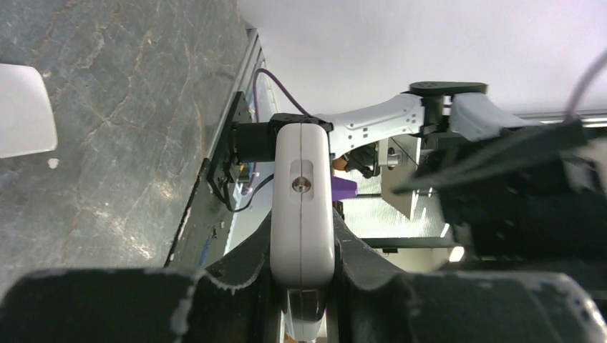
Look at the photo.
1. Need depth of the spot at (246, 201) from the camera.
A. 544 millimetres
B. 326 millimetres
A
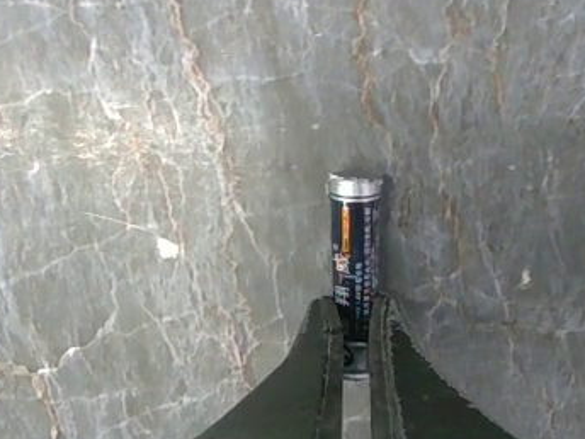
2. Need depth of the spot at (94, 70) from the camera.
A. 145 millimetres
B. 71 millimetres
A
